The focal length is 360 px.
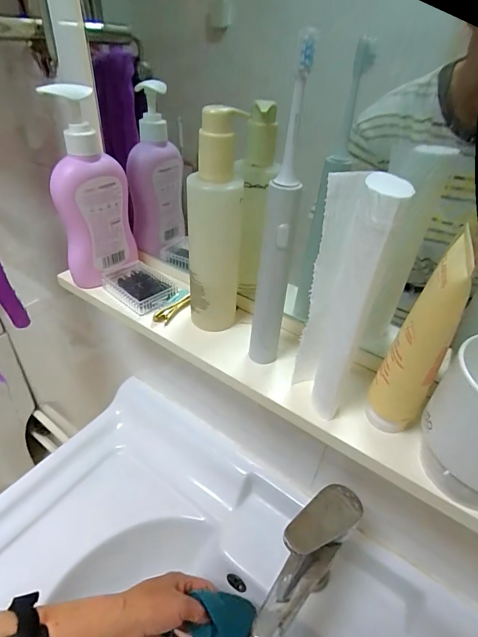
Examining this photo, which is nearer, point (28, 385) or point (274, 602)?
point (274, 602)

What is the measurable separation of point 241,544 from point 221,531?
3.3cm

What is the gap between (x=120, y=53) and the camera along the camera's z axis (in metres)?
0.55

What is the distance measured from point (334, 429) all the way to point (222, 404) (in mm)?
320

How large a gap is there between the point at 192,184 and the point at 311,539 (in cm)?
32.7

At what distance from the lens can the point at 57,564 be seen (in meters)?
0.50

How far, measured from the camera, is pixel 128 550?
0.52 metres

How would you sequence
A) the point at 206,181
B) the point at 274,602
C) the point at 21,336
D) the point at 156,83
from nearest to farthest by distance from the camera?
1. the point at 206,181
2. the point at 274,602
3. the point at 156,83
4. the point at 21,336

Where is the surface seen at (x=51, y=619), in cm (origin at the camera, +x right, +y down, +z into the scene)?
(-17.3, 27.8, 33.5)

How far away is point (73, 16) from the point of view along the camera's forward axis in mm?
467

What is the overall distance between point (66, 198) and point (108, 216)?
0.153 ft

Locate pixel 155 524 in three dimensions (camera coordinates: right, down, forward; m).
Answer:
(-0.124, 0.308, 0.541)

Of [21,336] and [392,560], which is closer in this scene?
[392,560]

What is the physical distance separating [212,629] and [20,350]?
1.01 m

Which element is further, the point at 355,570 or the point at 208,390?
the point at 208,390

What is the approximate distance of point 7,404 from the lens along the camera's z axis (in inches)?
48.19

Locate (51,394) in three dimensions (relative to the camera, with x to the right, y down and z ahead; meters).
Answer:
(-0.651, 0.264, 1.256)

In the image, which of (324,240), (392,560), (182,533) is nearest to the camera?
(324,240)

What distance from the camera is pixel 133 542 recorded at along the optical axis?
0.53 m

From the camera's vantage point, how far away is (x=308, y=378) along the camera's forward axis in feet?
1.07

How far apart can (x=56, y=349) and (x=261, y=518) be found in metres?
0.91

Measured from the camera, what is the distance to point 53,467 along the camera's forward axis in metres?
0.58

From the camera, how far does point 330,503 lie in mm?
361
